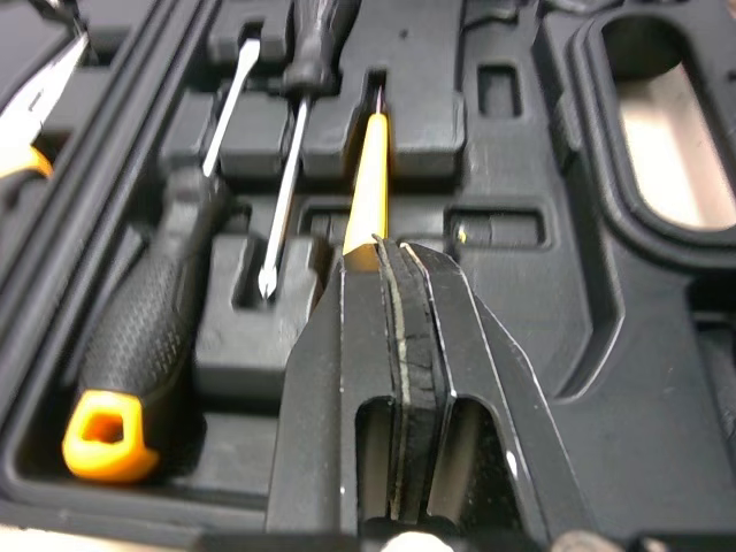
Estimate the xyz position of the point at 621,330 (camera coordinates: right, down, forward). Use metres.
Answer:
(0.057, 0.012, 0.101)

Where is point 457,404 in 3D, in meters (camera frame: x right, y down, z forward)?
(0.011, 0.017, 0.058)

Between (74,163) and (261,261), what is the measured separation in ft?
0.212

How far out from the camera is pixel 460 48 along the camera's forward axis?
0.155 m

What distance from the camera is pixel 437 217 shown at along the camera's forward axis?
135 mm

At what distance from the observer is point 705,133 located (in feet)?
0.418

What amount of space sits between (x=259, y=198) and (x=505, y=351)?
105mm

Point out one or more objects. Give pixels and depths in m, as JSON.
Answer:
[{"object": "black-handled screwdriver", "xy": [138, 335], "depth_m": 0.105}]

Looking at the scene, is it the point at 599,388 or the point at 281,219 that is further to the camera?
the point at 281,219

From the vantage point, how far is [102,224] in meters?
0.125

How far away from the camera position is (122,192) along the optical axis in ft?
0.426

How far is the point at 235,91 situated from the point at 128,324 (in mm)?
92

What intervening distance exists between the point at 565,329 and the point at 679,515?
44 mm

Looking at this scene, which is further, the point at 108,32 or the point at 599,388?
the point at 108,32

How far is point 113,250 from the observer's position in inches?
4.91

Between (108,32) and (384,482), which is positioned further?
(108,32)

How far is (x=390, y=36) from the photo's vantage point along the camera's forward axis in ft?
0.522

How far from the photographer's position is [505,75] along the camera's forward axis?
170 millimetres
